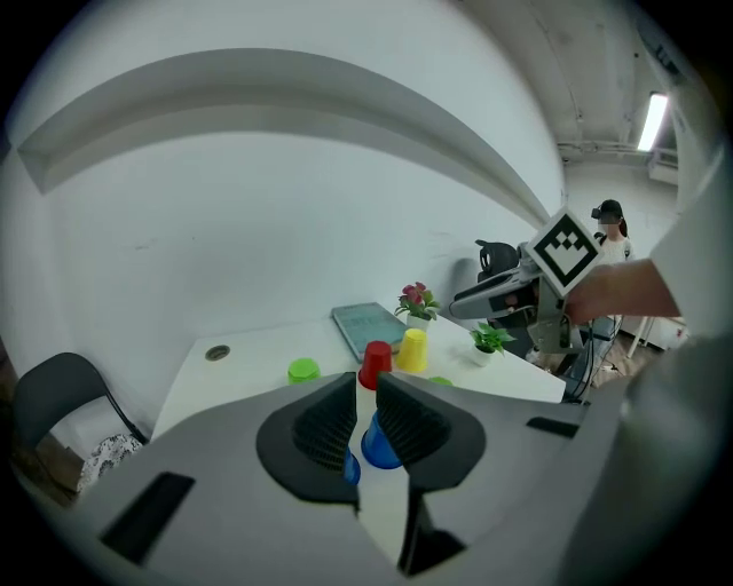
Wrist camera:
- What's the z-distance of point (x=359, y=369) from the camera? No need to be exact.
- about 0.36 m
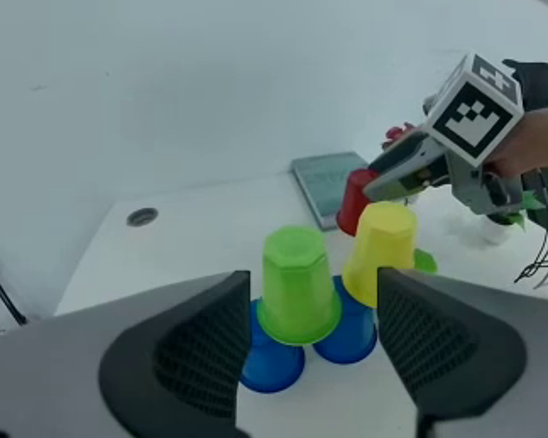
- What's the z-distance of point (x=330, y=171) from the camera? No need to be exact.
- about 0.55 m
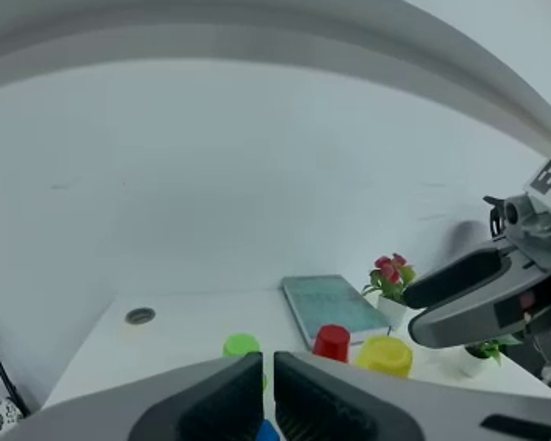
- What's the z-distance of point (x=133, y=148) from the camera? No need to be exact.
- about 0.47 m
